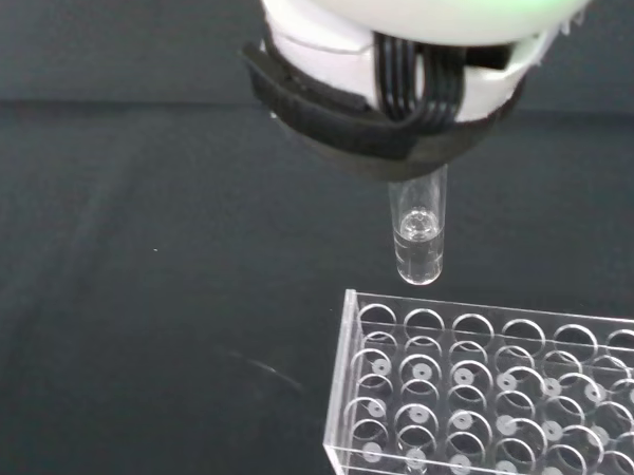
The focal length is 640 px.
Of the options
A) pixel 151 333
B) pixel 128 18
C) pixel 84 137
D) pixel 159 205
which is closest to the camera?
pixel 151 333

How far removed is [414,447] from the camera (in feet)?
1.17

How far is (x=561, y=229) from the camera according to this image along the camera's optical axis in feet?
1.37

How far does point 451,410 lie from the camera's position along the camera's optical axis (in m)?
0.37

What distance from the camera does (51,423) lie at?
0.39 meters

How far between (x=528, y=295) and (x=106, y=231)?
0.29 metres

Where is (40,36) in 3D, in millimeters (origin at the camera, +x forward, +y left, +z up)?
(580, 246, 180)

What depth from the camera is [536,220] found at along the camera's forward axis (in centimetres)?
42.4

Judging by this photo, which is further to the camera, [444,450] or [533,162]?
[533,162]

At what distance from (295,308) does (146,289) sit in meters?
0.10

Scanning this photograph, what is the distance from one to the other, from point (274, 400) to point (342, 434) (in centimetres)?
7.1

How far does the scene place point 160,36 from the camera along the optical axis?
561 millimetres

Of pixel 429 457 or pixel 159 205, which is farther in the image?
pixel 159 205

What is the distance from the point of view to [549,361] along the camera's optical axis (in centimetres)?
37.4

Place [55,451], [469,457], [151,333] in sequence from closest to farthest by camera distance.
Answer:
[469,457] → [55,451] → [151,333]

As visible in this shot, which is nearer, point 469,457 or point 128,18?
point 469,457

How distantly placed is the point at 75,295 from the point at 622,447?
0.34 metres

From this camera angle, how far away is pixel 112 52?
1.829 feet

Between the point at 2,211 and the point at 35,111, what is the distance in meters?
0.10

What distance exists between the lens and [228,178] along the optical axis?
473 millimetres

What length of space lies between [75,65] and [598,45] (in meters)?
0.42

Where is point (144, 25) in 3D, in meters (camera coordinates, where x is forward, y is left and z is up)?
(0.570, 0.151, 0.186)

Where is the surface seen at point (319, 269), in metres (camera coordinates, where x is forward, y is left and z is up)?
(0.424, -0.002, -0.021)
